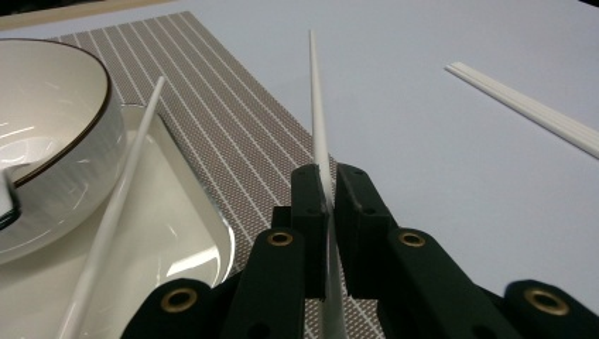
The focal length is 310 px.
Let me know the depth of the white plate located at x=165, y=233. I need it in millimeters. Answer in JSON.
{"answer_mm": 161}
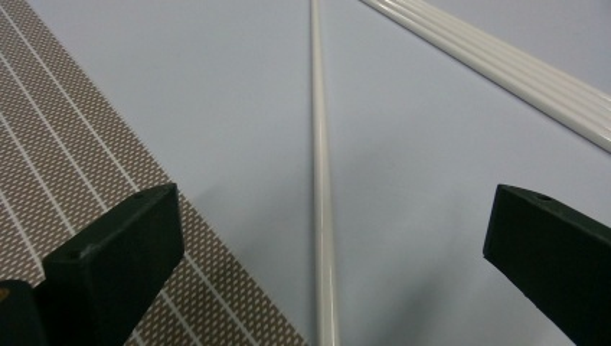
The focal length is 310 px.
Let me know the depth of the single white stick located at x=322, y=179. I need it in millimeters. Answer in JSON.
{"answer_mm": 132}
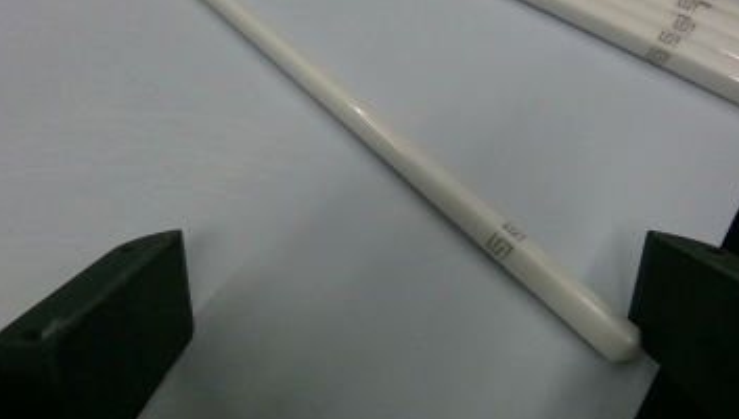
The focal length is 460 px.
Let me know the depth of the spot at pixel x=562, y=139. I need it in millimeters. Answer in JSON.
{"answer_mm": 118}
